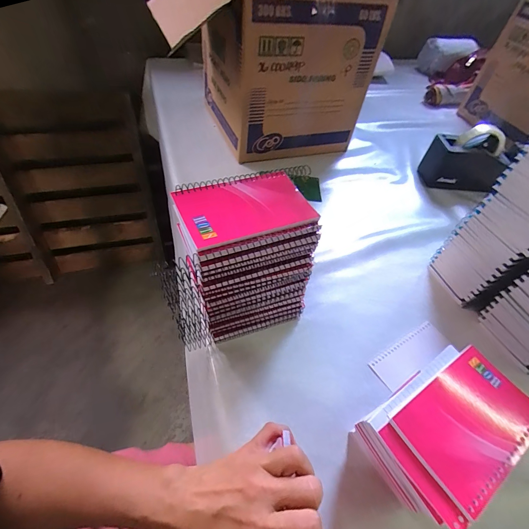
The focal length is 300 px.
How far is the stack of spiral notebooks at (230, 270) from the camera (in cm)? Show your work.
Opposite edges: (240, 176), (240, 336)
Actual span ≈ 19.2 cm
Span in the image = 336 − 176 = 160 px
Depth = focal length × actual span / span in the image = 300 × 19.2 / 160 = 36.0 cm
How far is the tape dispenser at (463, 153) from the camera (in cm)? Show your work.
Opposite edges: (420, 162), (509, 162)
Actual span ≈ 19.3 cm
Span in the image = 509 − 420 = 89 px
Depth = focal length × actual span / span in the image = 300 × 19.3 / 89 = 65.1 cm
